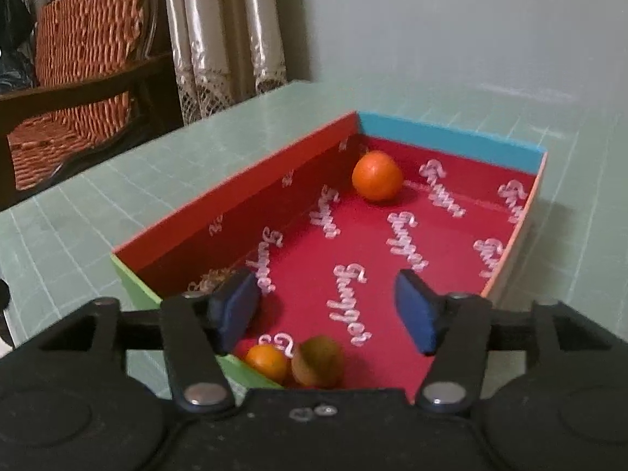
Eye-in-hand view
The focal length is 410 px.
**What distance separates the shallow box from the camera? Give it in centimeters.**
24.9 cm

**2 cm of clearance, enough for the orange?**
no

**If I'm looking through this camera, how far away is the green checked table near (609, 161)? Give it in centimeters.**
34.3 cm

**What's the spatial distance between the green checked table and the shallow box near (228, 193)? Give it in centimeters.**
36.6 cm

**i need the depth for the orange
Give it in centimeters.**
29.8 cm

